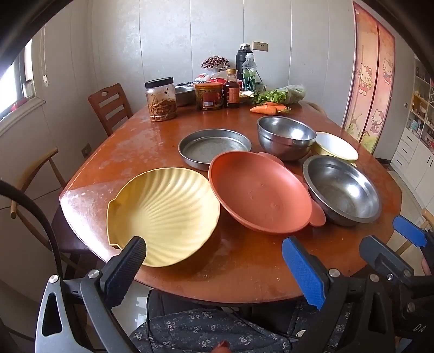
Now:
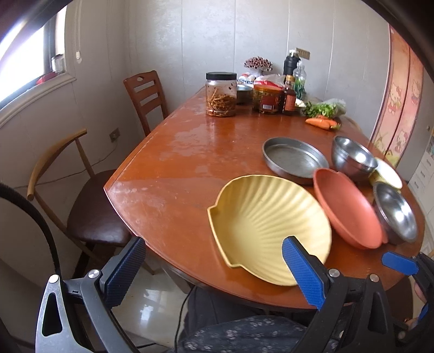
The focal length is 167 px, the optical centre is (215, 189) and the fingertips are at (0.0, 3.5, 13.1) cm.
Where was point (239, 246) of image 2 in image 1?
[131, 233]
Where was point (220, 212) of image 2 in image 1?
[121, 205]
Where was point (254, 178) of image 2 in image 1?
[157, 172]
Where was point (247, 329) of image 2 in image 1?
[184, 322]
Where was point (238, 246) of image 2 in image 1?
[130, 234]
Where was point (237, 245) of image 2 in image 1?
[130, 233]
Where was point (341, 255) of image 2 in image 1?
[250, 244]
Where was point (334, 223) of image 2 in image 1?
[221, 206]
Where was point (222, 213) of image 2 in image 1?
[123, 205]
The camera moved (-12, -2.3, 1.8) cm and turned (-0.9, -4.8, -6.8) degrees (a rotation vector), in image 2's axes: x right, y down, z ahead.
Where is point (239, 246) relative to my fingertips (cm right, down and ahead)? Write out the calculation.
Match in image 1: (131, 233)
Lens distortion: too large to triangulate
Depth ≈ 17.5 cm
Right of the camera ≈ 2.6 cm
Down from the camera ≈ 6.3 cm
Offset = (right, down, depth) - fingertips = (2.6, 6.3, 17.5) - (0.0, 3.5, 13.1) = (2.6, 2.8, 4.4) cm
Between the fingers? no
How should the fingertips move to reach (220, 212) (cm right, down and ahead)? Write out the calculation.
Match in image 1: (121, 205)
Lens distortion: too large to triangulate
Depth ≈ 19.5 cm
Right of the camera = (x - centre x) × depth / focal length = (220 - 215) × 19.5 / 167 = 0.6 cm
Down from the camera = (y - centre y) × depth / focal length = (212 - 189) × 19.5 / 167 = 2.7 cm
Offset = (right, down, depth) - fingertips = (0.6, 2.7, 19.5) - (0.0, 3.5, 13.1) = (0.6, -0.8, 6.4) cm
Between the fingers? no
